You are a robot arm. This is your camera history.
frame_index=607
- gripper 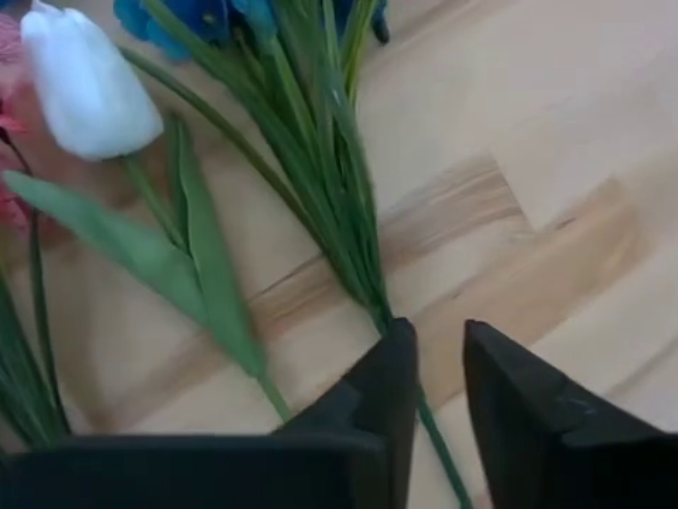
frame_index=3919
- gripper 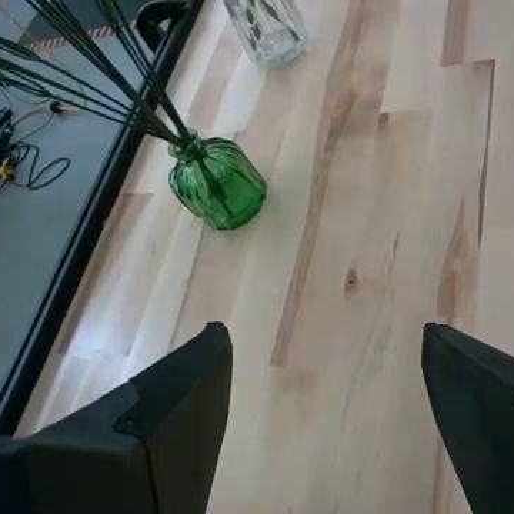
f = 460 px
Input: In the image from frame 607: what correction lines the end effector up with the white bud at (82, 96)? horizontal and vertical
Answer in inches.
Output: About 4.0 inches left and 2.2 inches up.
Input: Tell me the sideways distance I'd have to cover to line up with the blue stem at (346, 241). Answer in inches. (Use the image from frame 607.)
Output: Something like 1.2 inches left.
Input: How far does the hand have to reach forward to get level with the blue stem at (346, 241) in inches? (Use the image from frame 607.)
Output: 2.4 inches forward.
